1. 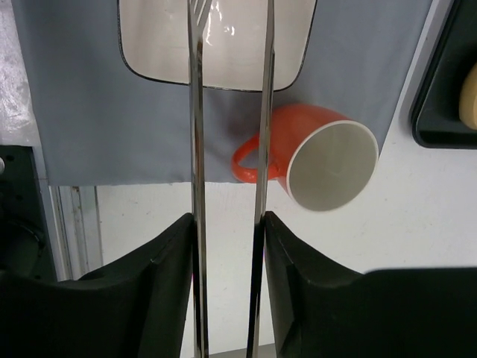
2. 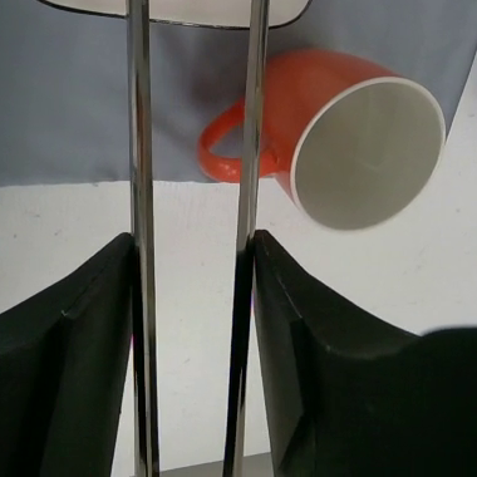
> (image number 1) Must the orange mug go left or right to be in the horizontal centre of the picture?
left
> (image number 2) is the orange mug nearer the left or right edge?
right
